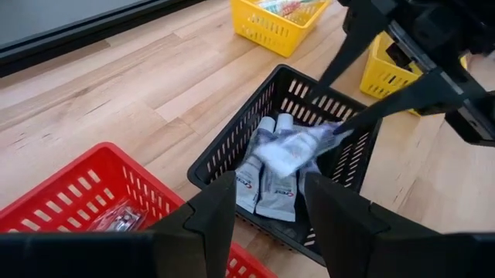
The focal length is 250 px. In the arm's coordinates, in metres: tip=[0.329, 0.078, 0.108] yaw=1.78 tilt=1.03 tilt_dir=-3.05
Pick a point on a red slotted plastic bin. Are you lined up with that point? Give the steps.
Red slotted plastic bin: pixel (104, 177)
Spot straight below the gripper: (235, 252)
Offset right in the picture: about -0.101 m
Offset up in the picture: about 0.037 m
Picture right, in the arm's axes = (cos(yaw), sin(yaw)) = (cos(1.78), sin(1.78)) = (-0.208, 0.978)
Picture up, in the arm's axes = (-sin(yaw), cos(yaw)) = (-0.978, -0.208)
Move = offset right * picture right + offset up * picture up = -0.101 * (-0.208, 0.978) + 0.037 * (-0.978, -0.208) = (-0.015, -0.106) m
New position = tip + move = (0.329, 0.078) + (-0.015, -0.106) = (0.314, -0.028) m
Distance to move = sqrt((-0.015)^2 + (-0.106)^2) = 0.107 m
Lined up (within 0.02 m)? 0.107 >= 0.02, so no
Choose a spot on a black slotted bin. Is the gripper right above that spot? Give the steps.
Black slotted bin: pixel (277, 97)
Spot straight below the gripper: (235, 252)
Offset right in the picture: about 0.035 m
Offset up in the picture: about 0.152 m
Picture right, in the arm's axes = (cos(yaw), sin(yaw)) = (cos(1.78), sin(1.78)) = (-0.208, 0.978)
Picture up, in the arm's axes = (-sin(yaw), cos(yaw)) = (-0.978, -0.208)
Move = offset right * picture right + offset up * picture up = 0.035 * (-0.208, 0.978) + 0.152 * (-0.978, -0.208) = (-0.156, 0.003) m
New position = tip + move = (0.329, 0.078) + (-0.156, 0.003) = (0.173, 0.081) m
Distance to move = sqrt((-0.156)^2 + 0.003^2) = 0.156 m
Lined up (within 0.02 m)? 0.156 >= 0.02, so no
